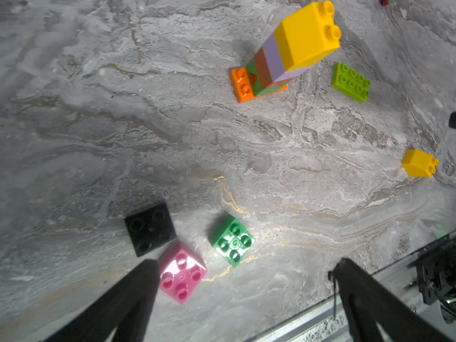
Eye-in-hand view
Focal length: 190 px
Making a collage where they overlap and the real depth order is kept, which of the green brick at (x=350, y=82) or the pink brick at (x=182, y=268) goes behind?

The green brick.

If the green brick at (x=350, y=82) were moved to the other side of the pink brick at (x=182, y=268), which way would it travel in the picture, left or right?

Left.

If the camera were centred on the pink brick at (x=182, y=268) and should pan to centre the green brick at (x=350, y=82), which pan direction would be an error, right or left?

Left.

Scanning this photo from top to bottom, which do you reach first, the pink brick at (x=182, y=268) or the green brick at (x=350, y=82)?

The green brick.

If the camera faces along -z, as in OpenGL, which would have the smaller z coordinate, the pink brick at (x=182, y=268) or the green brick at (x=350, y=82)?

The green brick.

